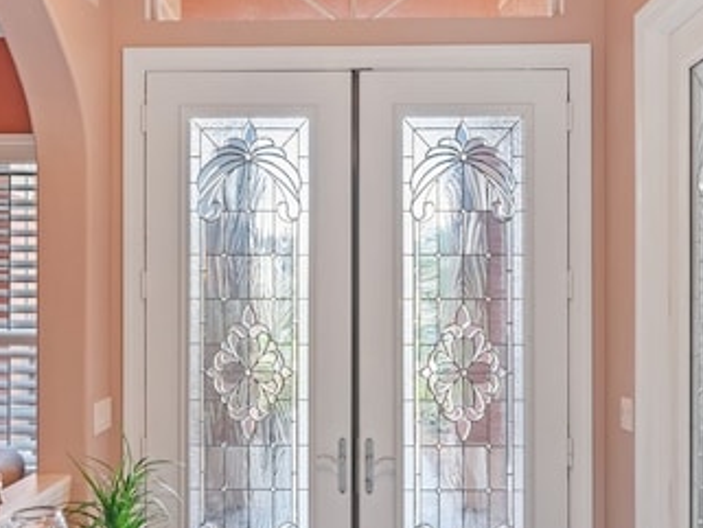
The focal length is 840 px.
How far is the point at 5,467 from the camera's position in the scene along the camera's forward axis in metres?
2.86

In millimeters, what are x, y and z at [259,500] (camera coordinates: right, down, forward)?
(-358, 918, 3213)

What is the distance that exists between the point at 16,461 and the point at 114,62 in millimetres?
1550

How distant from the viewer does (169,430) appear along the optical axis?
3216 millimetres

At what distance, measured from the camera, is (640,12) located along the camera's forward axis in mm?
2841

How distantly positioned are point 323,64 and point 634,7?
3.72ft

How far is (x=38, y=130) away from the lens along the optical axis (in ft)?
9.64

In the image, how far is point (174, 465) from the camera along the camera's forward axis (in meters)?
3.21

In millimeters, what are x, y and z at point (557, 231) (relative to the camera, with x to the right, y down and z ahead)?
(787, -124, 3232)

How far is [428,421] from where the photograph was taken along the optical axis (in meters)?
3.22

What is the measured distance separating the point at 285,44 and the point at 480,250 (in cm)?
110

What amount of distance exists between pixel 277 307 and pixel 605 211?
1.31 meters

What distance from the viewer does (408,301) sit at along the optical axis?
3.23m

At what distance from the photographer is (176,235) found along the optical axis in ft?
10.6

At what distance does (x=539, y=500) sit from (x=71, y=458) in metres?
1.75

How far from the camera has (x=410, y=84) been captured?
3248mm

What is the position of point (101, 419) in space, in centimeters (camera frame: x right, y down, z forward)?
(-93, 58, 308)

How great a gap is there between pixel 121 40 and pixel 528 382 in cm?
207
